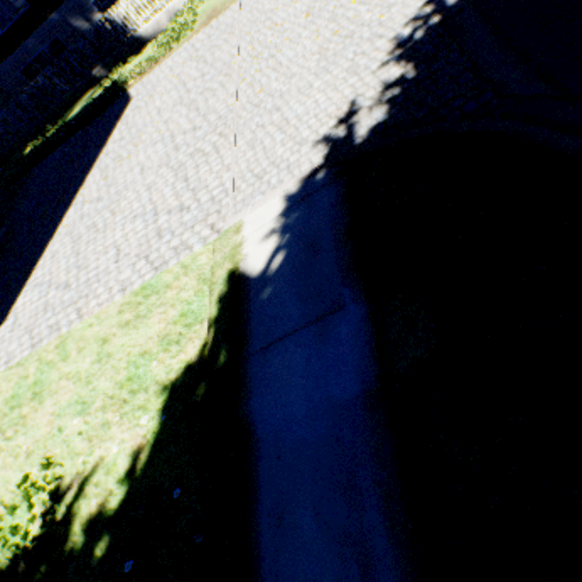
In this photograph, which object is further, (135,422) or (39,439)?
(39,439)

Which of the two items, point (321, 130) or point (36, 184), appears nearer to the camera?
point (321, 130)

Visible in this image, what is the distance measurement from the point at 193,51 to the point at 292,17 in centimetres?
435

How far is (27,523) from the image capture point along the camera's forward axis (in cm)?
523

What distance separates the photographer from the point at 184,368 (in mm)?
5294

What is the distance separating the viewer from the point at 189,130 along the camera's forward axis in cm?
958

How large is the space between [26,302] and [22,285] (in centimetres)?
87

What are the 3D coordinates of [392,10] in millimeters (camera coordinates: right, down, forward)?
(1375, -3892, 7379)

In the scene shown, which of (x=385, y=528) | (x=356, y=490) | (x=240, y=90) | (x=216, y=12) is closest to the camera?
(x=385, y=528)

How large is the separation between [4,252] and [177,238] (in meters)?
7.40

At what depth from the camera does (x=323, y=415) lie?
3.83 meters

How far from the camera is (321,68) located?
7551 mm

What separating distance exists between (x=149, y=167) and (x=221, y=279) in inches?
193

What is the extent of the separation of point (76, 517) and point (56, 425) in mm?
1486

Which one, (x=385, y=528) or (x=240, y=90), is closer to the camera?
(x=385, y=528)

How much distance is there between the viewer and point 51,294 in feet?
28.6

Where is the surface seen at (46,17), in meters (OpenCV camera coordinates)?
(-10.80, -12.03, 22.38)

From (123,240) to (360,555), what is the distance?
638 centimetres

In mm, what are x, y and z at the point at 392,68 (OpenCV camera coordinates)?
(1180, -2663, 6380)

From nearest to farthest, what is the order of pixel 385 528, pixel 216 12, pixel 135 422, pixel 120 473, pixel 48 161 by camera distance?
pixel 385 528 → pixel 120 473 → pixel 135 422 → pixel 216 12 → pixel 48 161

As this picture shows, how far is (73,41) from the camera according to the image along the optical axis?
23.2 metres

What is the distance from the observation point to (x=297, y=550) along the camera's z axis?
3336 millimetres

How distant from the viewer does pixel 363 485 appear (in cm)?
334
